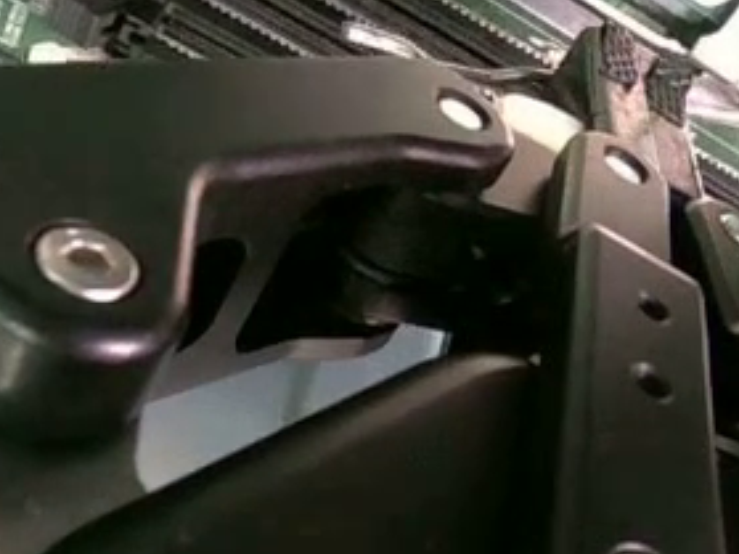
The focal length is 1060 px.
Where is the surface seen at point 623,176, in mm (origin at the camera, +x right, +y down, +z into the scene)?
(31, -12, 125)

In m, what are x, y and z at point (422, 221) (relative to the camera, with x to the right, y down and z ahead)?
(0.006, -0.006, 0.114)

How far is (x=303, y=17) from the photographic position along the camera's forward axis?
6.62 inches

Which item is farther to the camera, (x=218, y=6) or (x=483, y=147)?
(x=218, y=6)

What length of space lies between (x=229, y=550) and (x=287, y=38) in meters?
0.116

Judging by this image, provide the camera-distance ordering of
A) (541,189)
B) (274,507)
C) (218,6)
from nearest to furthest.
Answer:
1. (274,507)
2. (541,189)
3. (218,6)

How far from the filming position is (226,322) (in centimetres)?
10.3

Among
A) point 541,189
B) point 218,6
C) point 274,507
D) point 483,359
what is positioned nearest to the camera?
point 274,507

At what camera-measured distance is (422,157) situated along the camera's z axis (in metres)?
0.110

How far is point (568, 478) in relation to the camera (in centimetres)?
7.5

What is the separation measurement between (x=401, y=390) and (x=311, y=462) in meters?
0.014

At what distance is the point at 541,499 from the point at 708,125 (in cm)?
11.3

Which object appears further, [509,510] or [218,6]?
[218,6]

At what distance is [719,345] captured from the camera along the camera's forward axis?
0.111 meters

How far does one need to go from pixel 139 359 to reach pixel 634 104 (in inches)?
3.68

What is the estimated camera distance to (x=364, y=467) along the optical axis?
7.8cm

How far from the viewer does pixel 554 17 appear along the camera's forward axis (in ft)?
0.534

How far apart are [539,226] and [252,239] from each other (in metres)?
0.034

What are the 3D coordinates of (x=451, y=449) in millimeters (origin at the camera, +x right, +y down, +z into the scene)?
(7, 14, 83)

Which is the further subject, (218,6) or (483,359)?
(218,6)

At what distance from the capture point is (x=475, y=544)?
0.249 feet

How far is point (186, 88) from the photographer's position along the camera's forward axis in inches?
3.94

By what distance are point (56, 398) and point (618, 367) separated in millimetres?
44
